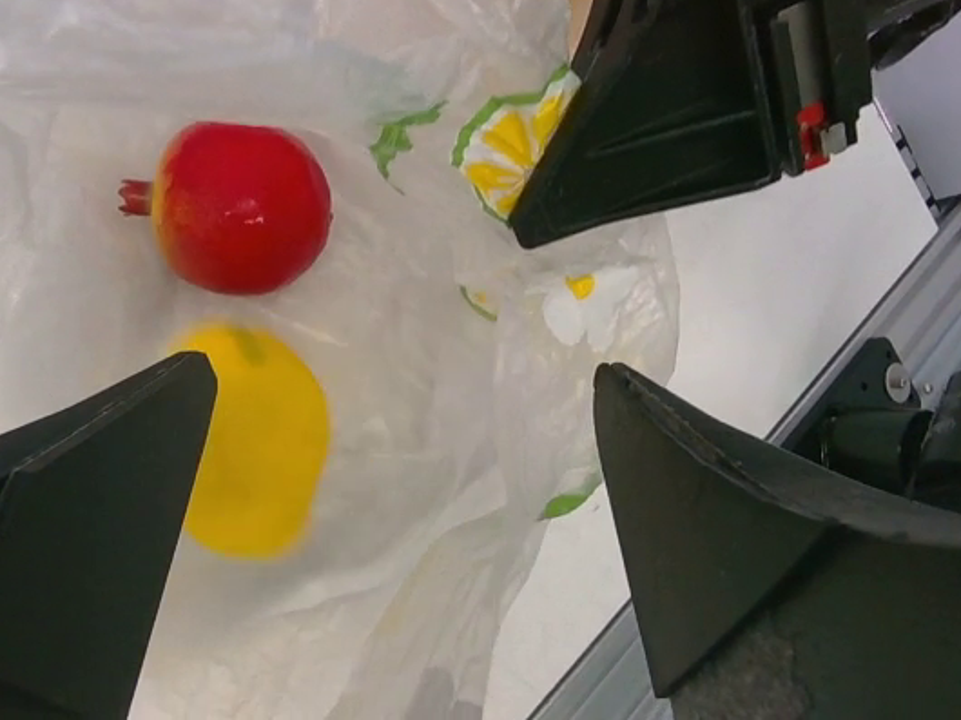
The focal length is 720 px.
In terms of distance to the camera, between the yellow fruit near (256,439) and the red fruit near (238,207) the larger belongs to the yellow fruit.
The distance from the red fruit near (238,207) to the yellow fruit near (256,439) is 0.11 m.
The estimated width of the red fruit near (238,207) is 0.07 m.
